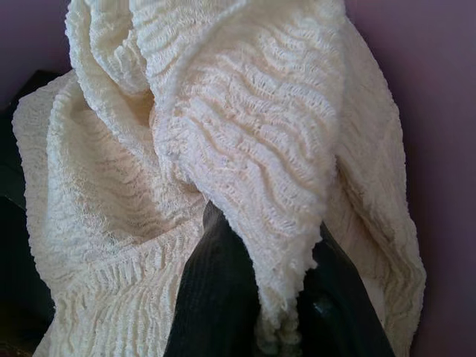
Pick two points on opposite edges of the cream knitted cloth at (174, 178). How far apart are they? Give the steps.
Real size ≈ 14.1 cm
Endpoints: (25, 178), (404, 178)
Size in pixels = 404 - 25 = 379 px
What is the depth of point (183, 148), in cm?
6.8
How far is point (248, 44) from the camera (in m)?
0.069
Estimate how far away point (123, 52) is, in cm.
8.6
